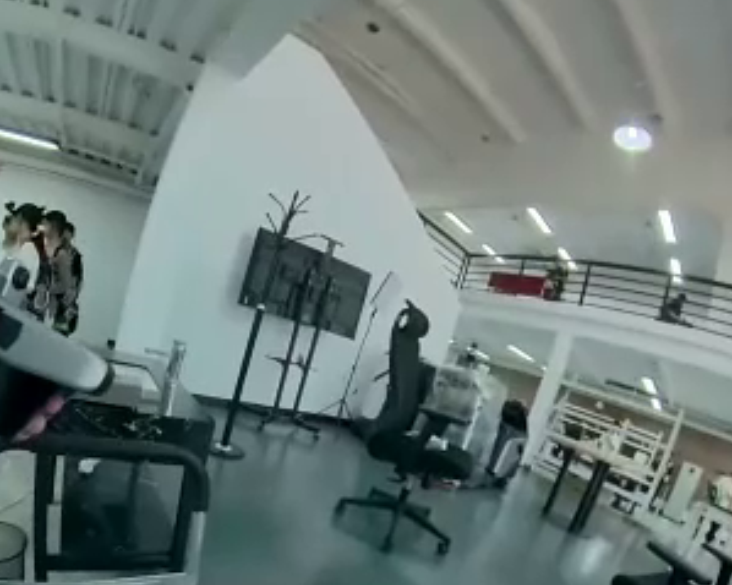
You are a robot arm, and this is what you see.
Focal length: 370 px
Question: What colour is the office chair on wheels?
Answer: Black

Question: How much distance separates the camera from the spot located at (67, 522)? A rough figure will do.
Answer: 3 ft.

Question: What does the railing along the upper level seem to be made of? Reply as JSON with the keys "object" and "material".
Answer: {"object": "railing", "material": "metal"}

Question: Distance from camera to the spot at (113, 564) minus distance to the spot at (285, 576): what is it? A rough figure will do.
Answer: -1 ft.

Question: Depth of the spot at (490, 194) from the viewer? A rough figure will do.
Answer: 25 ft.

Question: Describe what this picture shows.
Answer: A tilted view of a large indoor workspace with an office chair, a coat rack and a screen in front of a white wall, a few people standing at the left, and a railed upper level at the right.

